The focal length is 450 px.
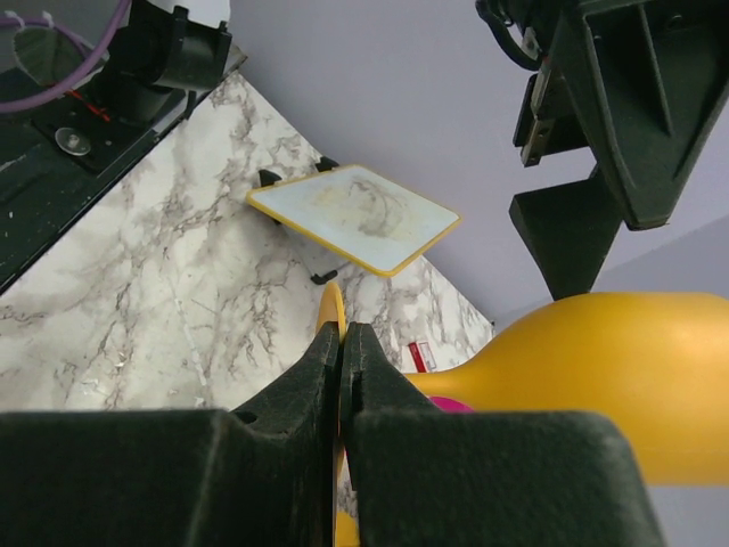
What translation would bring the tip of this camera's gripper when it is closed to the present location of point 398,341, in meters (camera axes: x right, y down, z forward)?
(0.055, 0.083, 0.541)

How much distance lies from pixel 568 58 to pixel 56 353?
0.389m

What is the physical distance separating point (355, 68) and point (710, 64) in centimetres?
60.7

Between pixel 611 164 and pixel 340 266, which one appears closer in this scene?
pixel 611 164

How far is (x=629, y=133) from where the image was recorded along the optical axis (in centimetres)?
15.8

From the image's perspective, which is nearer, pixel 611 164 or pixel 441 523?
pixel 441 523

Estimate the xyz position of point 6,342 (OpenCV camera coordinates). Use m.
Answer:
(-0.263, 0.049, 0.323)

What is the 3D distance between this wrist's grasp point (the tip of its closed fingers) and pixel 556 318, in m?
0.083

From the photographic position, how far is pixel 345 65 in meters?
0.697

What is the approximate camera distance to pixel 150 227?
0.455m

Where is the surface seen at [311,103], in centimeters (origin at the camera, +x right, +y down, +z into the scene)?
(-9.2, -28.7, 74.5)

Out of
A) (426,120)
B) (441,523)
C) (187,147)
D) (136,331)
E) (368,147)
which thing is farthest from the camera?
(368,147)

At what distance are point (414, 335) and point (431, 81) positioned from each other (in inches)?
15.82

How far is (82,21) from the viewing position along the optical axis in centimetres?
50.0

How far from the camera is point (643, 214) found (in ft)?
0.492

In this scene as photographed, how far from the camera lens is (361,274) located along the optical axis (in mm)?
698

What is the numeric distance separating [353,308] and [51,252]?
0.373 m

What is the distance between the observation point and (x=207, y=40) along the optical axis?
0.414m

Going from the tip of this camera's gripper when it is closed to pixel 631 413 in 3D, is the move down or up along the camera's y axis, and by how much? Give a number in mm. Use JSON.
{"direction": "down", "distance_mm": 29}

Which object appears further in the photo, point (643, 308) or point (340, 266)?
point (340, 266)

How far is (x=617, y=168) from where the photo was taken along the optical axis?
15.5 cm

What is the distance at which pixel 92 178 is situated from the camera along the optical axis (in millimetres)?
429

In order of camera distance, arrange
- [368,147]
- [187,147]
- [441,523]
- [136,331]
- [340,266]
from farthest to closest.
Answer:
[368,147] > [340,266] > [187,147] > [136,331] > [441,523]

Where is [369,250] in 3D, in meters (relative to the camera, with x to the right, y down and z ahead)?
(0.003, -0.030, 0.522)

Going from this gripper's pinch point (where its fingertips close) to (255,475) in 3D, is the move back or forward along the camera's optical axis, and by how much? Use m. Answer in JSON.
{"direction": "back", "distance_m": 0.110}

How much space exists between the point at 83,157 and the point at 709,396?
49.9 cm

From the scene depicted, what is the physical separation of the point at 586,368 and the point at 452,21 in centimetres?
62.3
